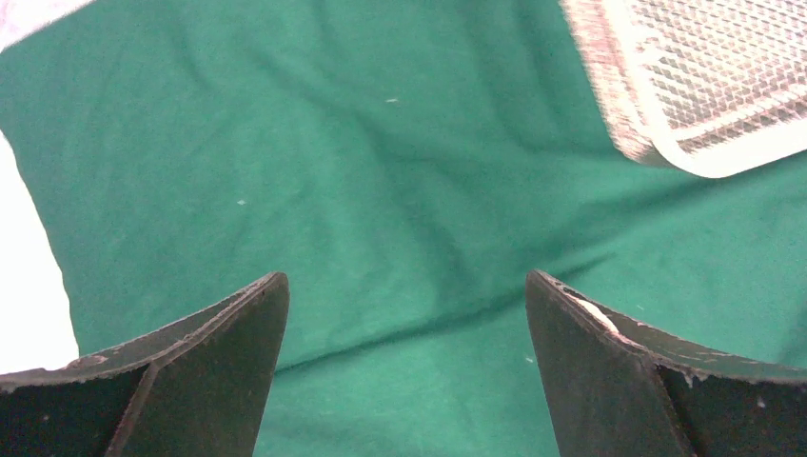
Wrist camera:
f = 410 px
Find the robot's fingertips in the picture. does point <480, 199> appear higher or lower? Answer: higher
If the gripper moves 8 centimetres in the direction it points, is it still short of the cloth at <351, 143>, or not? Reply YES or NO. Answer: YES
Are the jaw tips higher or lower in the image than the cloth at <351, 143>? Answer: lower
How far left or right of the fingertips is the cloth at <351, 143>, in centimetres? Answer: 3.7 to the left
